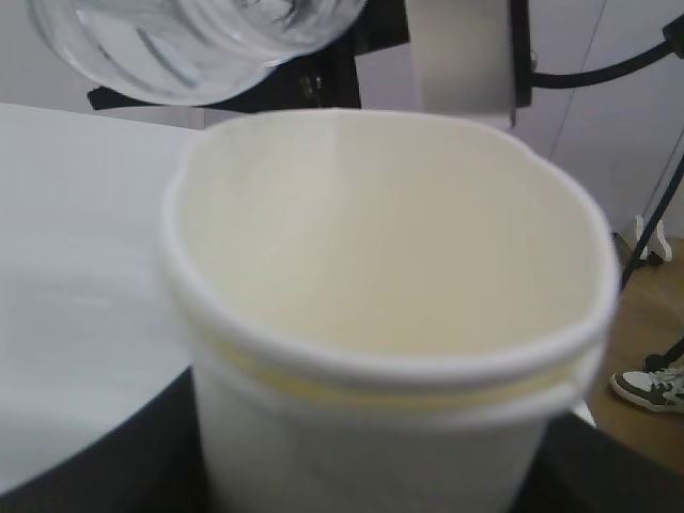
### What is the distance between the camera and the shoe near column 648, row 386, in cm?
About 131.6 cm.

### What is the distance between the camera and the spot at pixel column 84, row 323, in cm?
About 25.7 cm.

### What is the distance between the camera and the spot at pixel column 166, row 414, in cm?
About 7.1 cm.

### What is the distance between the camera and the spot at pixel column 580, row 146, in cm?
About 186.0 cm.

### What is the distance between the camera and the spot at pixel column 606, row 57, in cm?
About 166.9 cm.

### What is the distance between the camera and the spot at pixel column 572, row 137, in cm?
About 184.1 cm.

